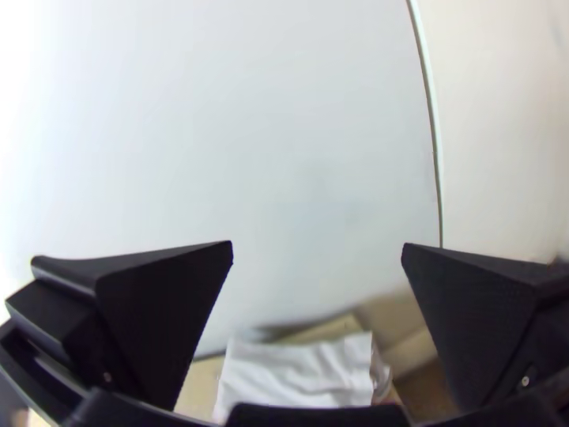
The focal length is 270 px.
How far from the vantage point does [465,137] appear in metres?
0.435

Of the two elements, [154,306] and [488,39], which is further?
[488,39]

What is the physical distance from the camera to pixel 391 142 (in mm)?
416

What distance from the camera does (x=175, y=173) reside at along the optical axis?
1.243 feet

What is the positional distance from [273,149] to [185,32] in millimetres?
215

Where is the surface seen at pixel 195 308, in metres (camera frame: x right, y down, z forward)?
(-0.029, 0.031, 0.081)

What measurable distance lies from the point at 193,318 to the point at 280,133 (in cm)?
33.5

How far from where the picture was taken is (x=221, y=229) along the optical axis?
43.8cm

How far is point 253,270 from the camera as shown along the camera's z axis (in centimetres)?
49.0

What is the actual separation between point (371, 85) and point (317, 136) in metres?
0.118

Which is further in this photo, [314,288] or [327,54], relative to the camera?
[314,288]

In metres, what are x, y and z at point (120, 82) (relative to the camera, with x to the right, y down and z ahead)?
(-0.240, -0.173, 0.300)

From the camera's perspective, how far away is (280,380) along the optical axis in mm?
450

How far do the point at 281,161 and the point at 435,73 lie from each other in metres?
0.306

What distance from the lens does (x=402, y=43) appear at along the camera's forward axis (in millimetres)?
336

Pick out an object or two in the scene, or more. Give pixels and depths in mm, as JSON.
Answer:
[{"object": "t-shirt", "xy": [296, 372], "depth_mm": 455}]

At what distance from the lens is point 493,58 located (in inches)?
14.15
